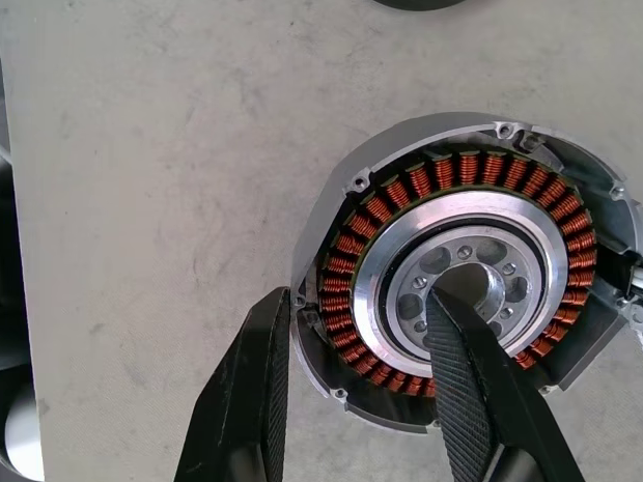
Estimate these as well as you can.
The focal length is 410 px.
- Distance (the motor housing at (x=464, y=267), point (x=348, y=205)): 3.4 cm.
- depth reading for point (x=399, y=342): 10.7 cm.
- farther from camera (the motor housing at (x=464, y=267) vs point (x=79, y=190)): Point (x=79, y=190).
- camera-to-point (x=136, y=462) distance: 16.4 cm.
